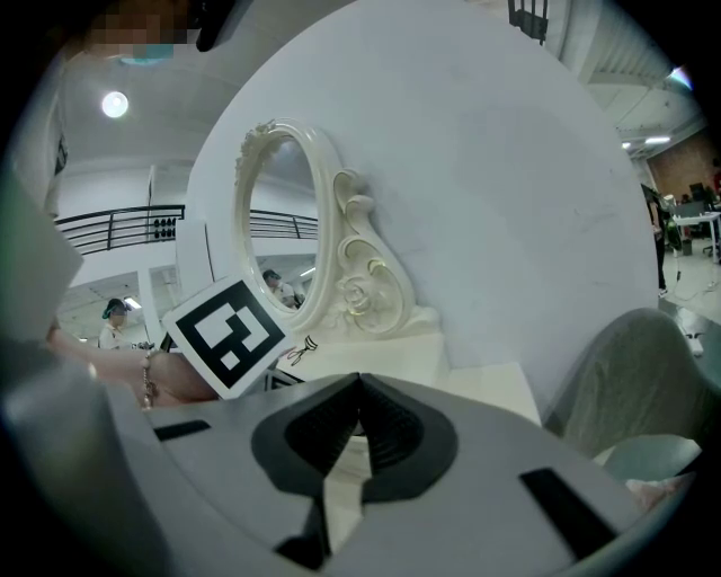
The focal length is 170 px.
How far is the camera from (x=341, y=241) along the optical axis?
311mm

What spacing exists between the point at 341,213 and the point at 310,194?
16.1cm

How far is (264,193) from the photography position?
1.654 feet

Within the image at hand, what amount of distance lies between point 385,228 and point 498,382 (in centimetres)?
32.4

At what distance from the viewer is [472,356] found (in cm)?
25.7

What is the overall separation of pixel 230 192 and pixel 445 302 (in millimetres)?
1065

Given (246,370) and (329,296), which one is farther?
(329,296)

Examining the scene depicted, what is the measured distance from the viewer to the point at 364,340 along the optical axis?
1.092 feet

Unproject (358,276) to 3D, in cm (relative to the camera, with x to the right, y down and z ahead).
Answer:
(-0.7, -2.2, 30.5)

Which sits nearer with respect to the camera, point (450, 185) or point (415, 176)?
point (450, 185)

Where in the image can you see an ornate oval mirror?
[277,224]

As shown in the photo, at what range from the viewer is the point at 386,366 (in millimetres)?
216

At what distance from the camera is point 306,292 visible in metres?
0.441

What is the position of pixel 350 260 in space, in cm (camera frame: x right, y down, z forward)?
(-2.1, -5.2, 31.1)

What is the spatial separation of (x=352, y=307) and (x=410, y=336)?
0.378 ft

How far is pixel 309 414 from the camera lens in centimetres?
5.8

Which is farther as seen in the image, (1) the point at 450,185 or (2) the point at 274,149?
(2) the point at 274,149

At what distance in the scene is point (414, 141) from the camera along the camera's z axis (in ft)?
0.793
